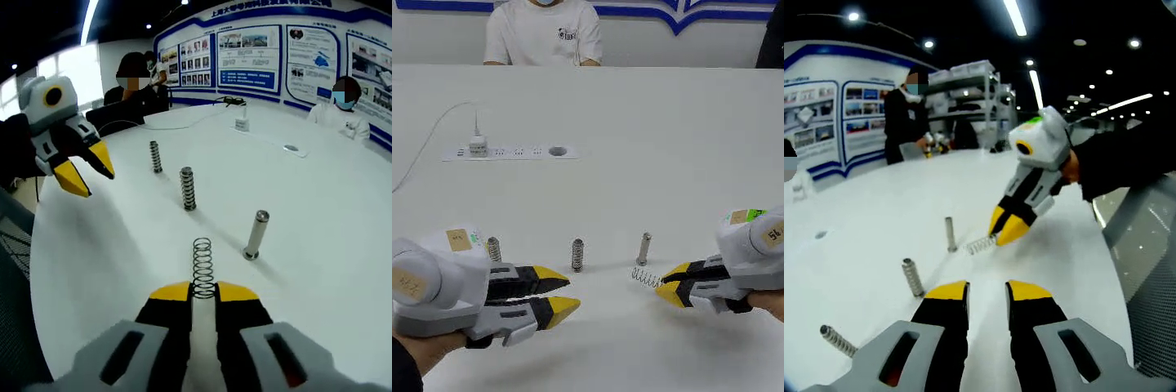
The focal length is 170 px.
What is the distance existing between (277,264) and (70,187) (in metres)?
0.219

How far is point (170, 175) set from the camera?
0.297 m

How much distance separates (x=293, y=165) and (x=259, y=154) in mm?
79

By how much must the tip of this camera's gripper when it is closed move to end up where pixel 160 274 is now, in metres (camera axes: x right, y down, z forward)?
(-0.045, 0.009, 0.030)

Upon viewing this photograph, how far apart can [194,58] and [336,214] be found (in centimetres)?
351.6

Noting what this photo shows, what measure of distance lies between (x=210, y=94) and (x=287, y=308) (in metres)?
3.237

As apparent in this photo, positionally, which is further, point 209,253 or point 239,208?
point 239,208

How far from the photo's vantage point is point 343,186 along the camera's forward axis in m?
0.253

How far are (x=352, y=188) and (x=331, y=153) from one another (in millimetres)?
199

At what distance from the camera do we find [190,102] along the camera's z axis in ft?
10.573

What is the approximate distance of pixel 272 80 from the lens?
170.9cm

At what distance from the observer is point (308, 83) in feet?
4.411

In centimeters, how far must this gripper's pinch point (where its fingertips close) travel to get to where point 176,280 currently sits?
4.0

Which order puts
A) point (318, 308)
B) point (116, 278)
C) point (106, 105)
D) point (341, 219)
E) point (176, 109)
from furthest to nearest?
1. point (176, 109)
2. point (106, 105)
3. point (341, 219)
4. point (116, 278)
5. point (318, 308)

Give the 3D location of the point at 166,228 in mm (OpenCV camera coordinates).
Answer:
(-35, 38, 201)

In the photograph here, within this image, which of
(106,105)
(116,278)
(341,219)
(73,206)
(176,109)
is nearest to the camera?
(116,278)

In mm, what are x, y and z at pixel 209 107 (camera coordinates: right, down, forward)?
(70, -497, 871)

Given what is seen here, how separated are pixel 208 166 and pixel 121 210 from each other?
171 mm

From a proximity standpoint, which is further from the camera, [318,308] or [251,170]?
[251,170]

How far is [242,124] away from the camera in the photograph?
465mm

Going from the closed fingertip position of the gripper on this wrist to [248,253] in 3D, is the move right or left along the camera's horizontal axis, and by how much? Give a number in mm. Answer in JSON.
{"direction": "right", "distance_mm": 42}

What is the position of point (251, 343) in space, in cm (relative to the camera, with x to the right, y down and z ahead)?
(1.9, 5.3, 4.3)

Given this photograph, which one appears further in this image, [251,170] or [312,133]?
[312,133]

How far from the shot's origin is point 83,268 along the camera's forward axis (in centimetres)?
15.3

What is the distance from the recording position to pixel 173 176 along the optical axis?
291 millimetres

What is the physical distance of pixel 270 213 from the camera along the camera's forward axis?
0.211m

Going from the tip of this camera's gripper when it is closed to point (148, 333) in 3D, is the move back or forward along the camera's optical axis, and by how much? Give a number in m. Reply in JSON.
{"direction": "back", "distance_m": 0.075}
